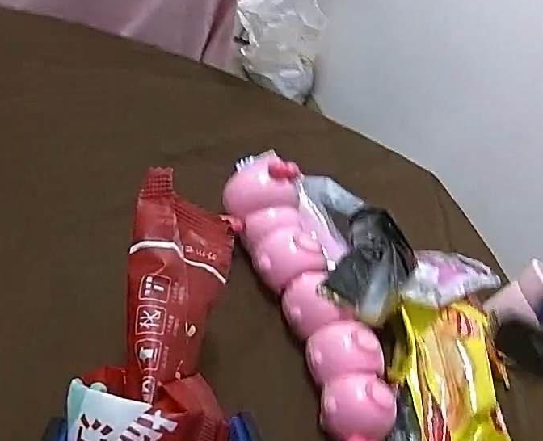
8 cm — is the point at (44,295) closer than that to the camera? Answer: no
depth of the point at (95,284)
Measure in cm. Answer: Maybe 16.6 cm.
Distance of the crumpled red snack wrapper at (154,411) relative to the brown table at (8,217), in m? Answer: 0.107 m
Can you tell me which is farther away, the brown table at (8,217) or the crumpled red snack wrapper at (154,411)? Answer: The brown table is deeper.
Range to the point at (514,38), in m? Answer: About 1.053 m.
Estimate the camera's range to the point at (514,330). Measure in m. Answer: It's 0.198 m away.
